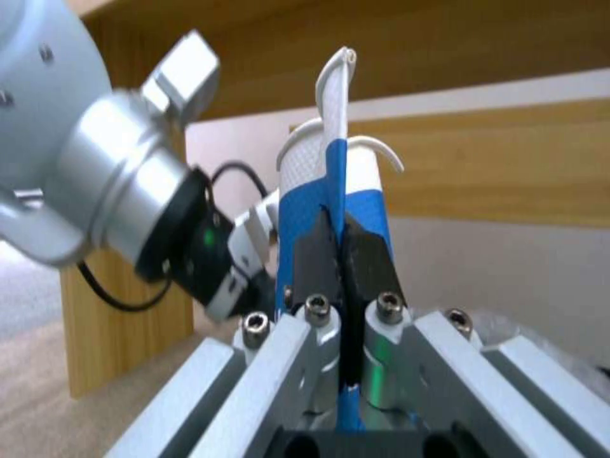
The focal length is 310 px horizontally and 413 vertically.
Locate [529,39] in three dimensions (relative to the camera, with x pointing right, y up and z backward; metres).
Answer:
(0.392, 0.251, -0.530)

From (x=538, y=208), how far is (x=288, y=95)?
595 mm

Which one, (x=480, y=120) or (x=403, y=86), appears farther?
(x=403, y=86)

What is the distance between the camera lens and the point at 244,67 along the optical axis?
825 mm

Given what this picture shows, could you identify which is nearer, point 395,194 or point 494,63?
point 395,194

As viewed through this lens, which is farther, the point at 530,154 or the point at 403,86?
the point at 403,86

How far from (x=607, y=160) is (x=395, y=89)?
0.426 meters

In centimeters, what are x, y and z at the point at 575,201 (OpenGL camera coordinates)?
(25.5, 2.0, -28.7)

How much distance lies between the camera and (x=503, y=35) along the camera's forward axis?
1.800ft

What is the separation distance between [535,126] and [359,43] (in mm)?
449

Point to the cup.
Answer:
[330, 190]

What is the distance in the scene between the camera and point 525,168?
0.997 ft

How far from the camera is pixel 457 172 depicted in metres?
0.336

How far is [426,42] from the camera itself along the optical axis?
61.0 cm

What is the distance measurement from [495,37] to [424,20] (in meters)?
0.133

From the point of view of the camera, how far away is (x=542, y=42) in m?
0.522

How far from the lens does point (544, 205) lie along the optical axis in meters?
0.299

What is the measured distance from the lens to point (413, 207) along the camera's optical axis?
1.196ft
